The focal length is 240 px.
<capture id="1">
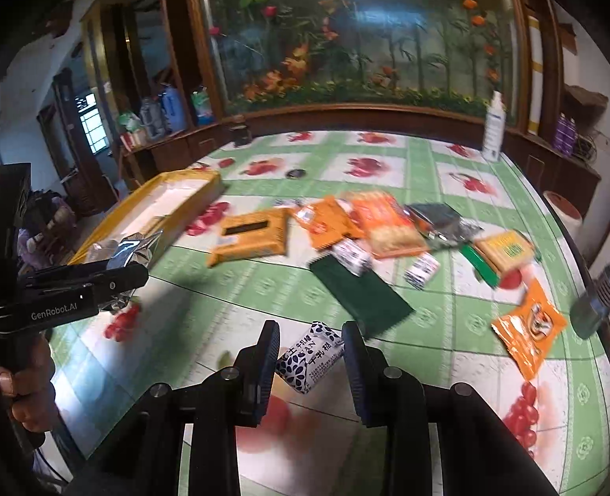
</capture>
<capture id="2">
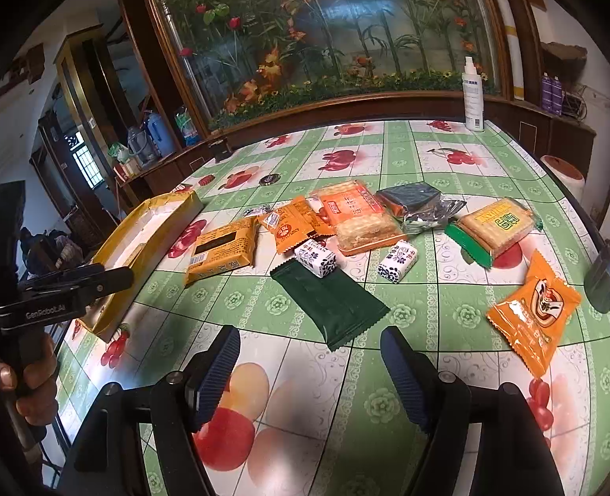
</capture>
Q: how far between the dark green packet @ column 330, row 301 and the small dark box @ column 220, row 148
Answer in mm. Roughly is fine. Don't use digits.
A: Six hundred thirteen millimetres.
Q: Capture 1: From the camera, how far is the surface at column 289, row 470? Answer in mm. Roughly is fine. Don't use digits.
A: One hundred six millimetres.
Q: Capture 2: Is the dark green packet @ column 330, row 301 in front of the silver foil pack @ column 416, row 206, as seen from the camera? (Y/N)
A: Y.
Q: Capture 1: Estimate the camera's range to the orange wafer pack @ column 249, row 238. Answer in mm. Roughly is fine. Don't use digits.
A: Two hundred sixty-two millimetres.
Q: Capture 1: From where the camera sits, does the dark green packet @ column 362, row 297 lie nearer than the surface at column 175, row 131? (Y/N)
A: Y.
